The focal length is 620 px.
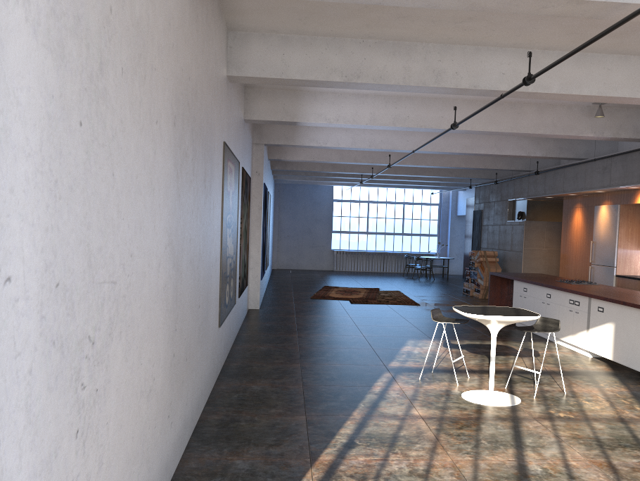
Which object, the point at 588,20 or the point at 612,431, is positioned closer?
the point at 612,431

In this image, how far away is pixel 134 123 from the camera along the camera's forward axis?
3001 millimetres

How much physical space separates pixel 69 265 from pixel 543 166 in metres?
15.8

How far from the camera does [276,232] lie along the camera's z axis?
85.0ft

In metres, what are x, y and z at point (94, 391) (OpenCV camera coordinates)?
(-0.89, 0.60, 2.46)

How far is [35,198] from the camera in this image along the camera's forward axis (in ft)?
6.05

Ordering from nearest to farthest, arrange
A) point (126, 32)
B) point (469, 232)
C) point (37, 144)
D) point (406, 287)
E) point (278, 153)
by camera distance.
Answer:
point (37, 144) < point (126, 32) < point (278, 153) < point (406, 287) < point (469, 232)

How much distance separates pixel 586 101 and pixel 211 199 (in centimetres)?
490

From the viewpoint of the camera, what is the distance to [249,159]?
1186 centimetres

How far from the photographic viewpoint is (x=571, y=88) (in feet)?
24.5

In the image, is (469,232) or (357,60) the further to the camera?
(469,232)

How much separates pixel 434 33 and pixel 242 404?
14.8 feet

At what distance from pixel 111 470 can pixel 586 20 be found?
20.0 feet

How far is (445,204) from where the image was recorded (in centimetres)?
2653

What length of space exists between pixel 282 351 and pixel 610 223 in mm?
7603

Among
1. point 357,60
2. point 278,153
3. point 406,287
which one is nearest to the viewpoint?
point 357,60

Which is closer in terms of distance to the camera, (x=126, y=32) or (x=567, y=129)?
(x=126, y=32)

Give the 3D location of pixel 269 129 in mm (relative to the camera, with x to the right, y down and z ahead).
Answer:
(-1043, -2300, 13039)

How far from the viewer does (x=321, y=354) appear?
865 centimetres

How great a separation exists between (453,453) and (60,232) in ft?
12.6

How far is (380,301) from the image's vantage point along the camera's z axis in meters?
15.3

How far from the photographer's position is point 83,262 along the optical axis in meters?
2.29

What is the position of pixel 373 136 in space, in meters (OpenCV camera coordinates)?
(1.13, -2.17, 13.17)
